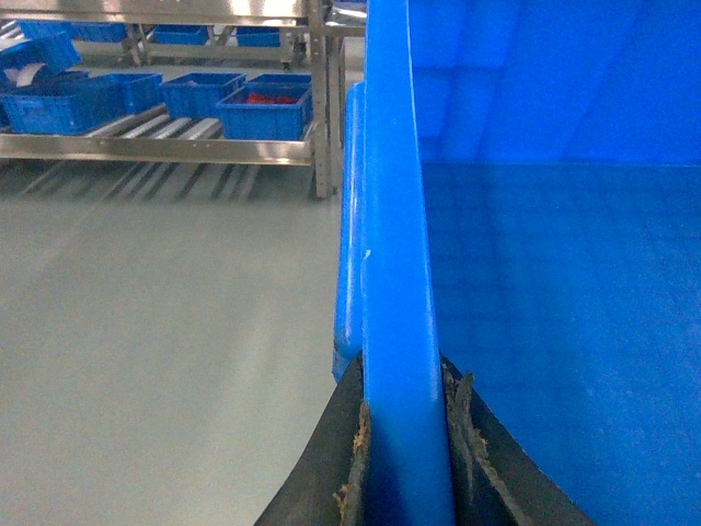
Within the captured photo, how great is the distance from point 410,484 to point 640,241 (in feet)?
0.947

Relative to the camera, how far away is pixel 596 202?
30.7 centimetres

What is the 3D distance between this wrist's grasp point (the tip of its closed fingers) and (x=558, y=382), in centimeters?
17.5

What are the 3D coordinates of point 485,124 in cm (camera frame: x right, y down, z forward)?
(8.4, -10.0, 29.7)

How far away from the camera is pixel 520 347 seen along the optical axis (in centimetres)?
25.1

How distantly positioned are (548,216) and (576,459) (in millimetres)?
156

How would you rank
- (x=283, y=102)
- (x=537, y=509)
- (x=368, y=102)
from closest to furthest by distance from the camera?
(x=537, y=509) < (x=368, y=102) < (x=283, y=102)

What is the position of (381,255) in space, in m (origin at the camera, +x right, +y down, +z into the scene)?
(0.005, -0.004, 0.098)

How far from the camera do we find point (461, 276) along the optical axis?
27.7 centimetres

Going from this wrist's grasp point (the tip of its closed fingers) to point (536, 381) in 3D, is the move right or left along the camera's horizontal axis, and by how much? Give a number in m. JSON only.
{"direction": "right", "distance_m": 0.086}

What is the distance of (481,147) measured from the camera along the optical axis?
313 millimetres

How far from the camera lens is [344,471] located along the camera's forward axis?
66 mm

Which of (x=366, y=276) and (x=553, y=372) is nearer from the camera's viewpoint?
(x=366, y=276)

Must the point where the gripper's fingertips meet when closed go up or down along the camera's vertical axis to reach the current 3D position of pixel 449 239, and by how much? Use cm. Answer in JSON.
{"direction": "up", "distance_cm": 4.5}

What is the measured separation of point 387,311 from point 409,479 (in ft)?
0.104

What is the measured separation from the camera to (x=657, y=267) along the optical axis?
284mm

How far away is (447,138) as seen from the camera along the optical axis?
0.996 feet

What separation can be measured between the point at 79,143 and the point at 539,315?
6.431 ft

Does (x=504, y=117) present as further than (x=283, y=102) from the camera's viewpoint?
No

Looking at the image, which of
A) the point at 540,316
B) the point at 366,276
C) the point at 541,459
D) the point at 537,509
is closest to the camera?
the point at 537,509

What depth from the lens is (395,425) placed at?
0.254ft

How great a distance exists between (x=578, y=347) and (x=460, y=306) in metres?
0.071

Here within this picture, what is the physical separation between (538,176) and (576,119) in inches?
1.76

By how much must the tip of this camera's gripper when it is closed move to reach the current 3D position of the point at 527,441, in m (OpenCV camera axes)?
(0.072, 0.059, 0.114)

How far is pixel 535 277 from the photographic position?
277 millimetres

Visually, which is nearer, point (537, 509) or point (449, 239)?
point (537, 509)

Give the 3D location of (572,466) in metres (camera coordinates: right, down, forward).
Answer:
(0.105, 0.096, 0.218)
